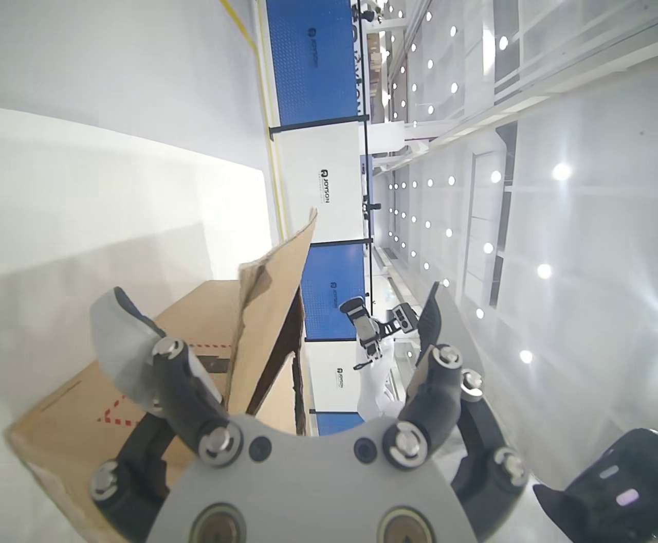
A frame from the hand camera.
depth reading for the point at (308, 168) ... 295 cm.
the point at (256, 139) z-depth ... 249 cm.
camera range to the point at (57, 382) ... 18 cm.
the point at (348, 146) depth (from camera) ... 280 cm.
